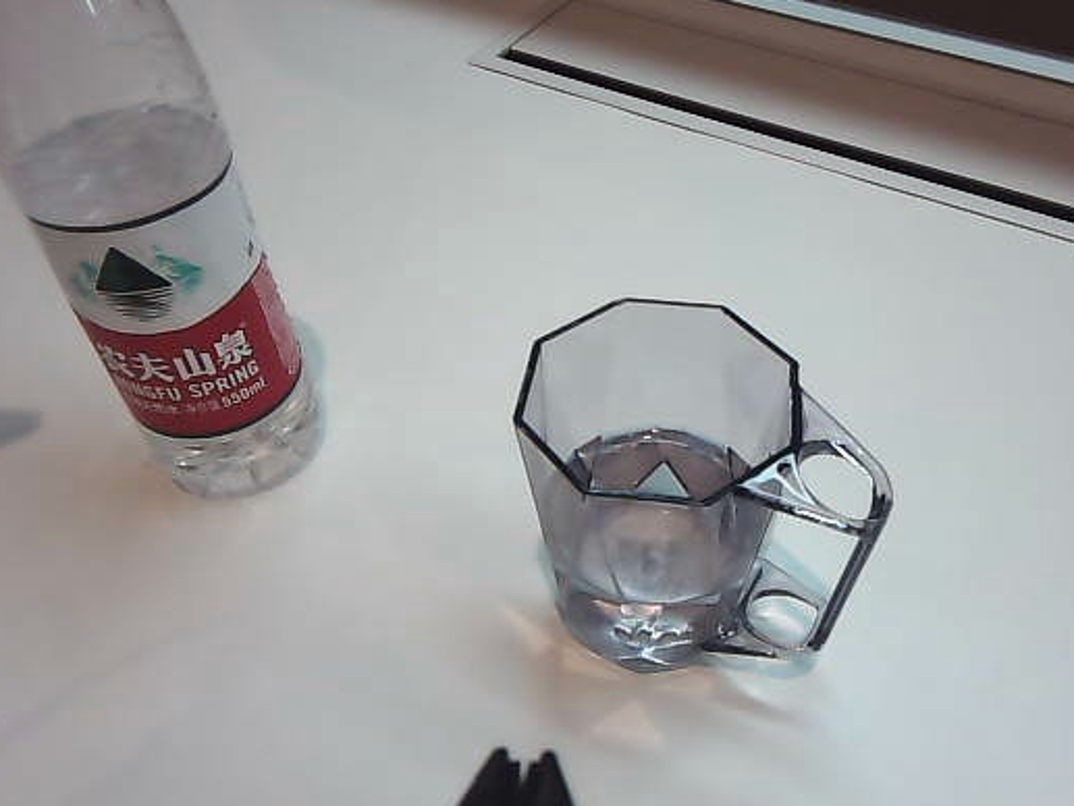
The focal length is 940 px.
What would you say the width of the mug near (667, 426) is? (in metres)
0.093 metres
